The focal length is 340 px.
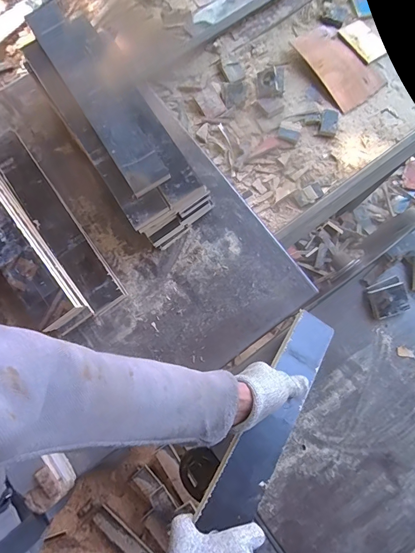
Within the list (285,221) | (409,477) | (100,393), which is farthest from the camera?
(285,221)

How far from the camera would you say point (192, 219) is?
626mm

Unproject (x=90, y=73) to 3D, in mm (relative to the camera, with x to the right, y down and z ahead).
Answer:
(-202, -351, 591)

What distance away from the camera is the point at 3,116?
70.3cm

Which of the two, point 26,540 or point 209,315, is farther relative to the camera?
point 209,315

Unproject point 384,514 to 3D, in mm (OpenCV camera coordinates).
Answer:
(282, 380, 546)

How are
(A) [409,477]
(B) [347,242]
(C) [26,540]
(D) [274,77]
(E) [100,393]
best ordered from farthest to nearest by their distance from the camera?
(B) [347,242] → (D) [274,77] → (A) [409,477] → (C) [26,540] → (E) [100,393]

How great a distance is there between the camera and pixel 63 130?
2.225ft

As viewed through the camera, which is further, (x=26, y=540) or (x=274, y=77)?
(x=274, y=77)

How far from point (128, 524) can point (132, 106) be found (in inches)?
52.53

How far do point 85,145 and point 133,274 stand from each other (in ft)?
0.757

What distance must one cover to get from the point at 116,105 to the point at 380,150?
55.6cm

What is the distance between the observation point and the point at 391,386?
0.580 metres

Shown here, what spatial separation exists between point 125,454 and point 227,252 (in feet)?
3.135

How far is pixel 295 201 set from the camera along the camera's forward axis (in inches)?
27.79

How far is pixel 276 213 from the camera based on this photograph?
0.704m

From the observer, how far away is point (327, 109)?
2.522ft

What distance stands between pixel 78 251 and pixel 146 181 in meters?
0.190

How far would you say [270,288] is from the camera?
2.021 feet

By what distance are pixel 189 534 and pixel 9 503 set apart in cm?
23.3

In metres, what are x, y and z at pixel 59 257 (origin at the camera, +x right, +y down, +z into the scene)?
(-0.264, -0.035, 0.612)

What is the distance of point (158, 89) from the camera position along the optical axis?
2.511 feet

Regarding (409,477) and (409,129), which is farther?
(409,129)
